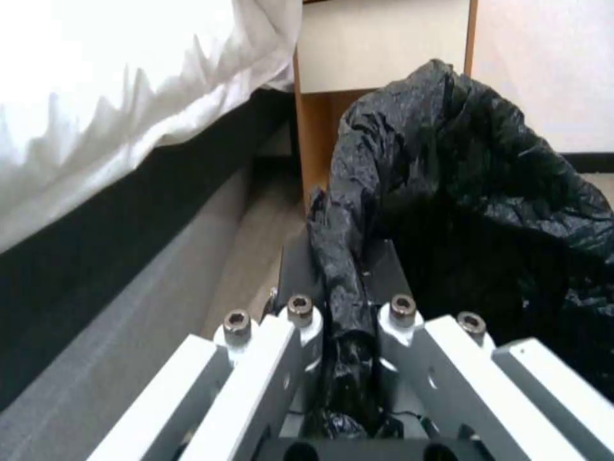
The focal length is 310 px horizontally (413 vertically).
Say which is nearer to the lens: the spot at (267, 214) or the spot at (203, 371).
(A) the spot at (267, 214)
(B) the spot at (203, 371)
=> B
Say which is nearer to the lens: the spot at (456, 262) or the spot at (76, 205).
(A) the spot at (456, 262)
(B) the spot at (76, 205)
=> A
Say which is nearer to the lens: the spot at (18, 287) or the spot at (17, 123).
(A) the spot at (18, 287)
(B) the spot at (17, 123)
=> B
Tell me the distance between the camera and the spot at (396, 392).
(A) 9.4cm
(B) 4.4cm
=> A
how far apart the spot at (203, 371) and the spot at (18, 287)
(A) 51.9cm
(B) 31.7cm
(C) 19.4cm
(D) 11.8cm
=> B
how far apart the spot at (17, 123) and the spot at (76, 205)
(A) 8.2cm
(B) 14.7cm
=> A
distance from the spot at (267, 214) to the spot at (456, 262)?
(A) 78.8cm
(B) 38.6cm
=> A
